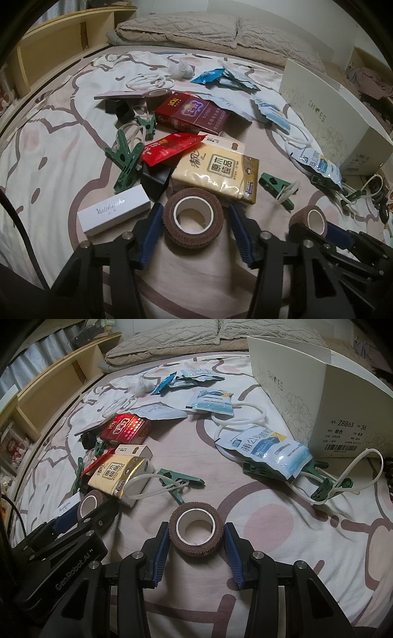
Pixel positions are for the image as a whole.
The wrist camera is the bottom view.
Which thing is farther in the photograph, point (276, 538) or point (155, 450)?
point (155, 450)

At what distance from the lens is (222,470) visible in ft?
0.51

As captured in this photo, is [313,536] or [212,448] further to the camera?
[212,448]

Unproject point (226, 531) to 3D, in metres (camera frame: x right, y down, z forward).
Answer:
(0.021, 0.032, 0.108)

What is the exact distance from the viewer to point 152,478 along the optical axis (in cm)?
16.8

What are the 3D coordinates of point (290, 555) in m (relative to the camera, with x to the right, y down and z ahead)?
(0.077, 0.056, 0.101)

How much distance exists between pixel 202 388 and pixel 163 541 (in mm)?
274

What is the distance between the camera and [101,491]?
0.14 meters

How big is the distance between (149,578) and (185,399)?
0.945ft

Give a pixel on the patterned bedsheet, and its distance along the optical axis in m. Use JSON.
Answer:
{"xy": [294, 546], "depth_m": 0.104}

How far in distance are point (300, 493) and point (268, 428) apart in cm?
10.1

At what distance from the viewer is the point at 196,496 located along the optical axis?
0.15 meters

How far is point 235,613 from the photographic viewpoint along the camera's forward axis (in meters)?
0.09

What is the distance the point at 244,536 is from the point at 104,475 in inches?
6.28

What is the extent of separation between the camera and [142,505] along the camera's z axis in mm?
152

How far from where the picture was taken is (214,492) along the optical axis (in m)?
0.15

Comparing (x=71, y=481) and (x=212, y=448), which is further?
(x=71, y=481)

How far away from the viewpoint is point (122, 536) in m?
0.14

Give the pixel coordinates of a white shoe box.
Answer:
(319, 400)
